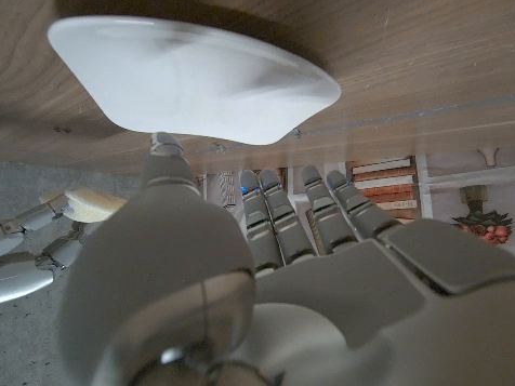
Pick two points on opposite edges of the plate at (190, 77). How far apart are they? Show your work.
True size ≈ 20.8 cm
Opposite edges: (67, 66), (339, 97)
Apparent size = sqrt((339 - 67)^2 + (97 - 66)^2) = 274 px
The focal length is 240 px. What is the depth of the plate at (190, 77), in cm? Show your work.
Distance = focal length * true size / apparent size = 240 * 20.8 / 274 = 18.2 cm
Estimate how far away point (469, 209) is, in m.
0.468
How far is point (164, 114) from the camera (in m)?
0.254
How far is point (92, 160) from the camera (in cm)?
63.4
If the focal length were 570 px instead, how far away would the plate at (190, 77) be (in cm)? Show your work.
Distance = focal length * true size / apparent size = 570 * 20.8 / 274 = 43.3 cm
